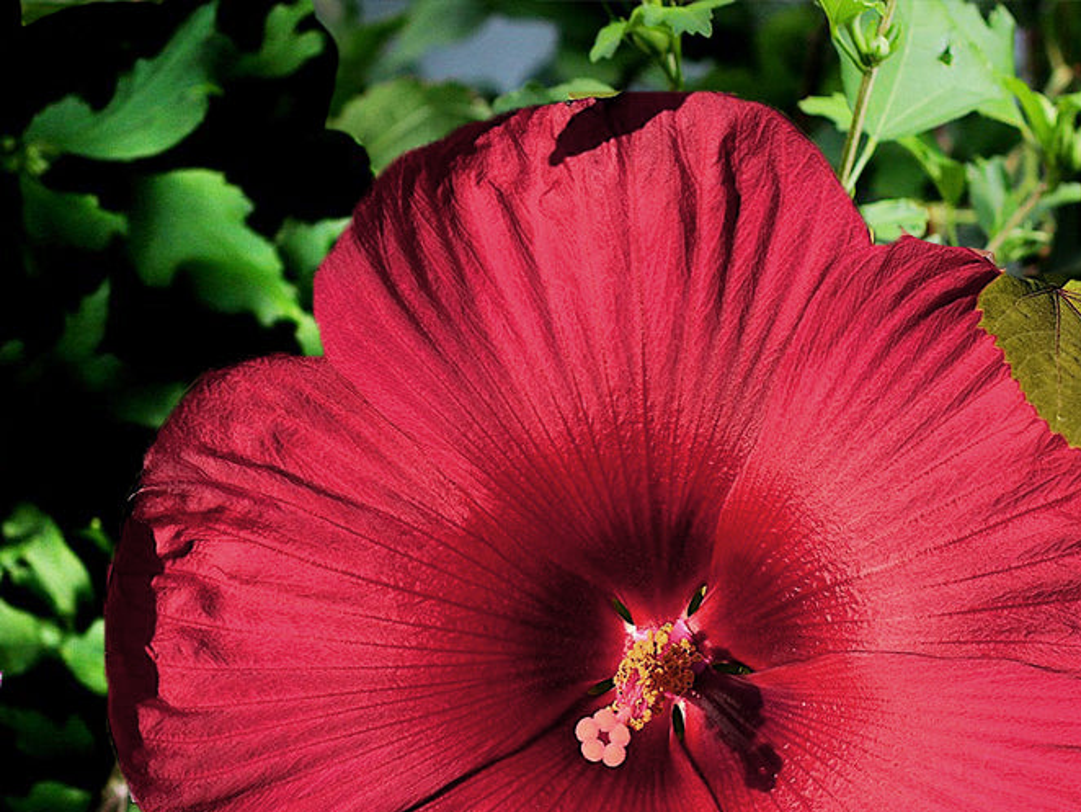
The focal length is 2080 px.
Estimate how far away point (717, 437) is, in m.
0.393
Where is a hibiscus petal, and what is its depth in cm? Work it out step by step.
Pixel: (595, 311)
Endpoints: (379, 409), (840, 193)
Size in pixels = √((840 - 379)² + (409 - 193)²) = 509 px
Real size ≈ 9.2 cm
Distance from the camera = focal length · real size / size in pixels = 2080 · 9.2 / 509 = 37.6 cm
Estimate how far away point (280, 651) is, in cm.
37.4
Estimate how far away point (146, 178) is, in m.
0.479
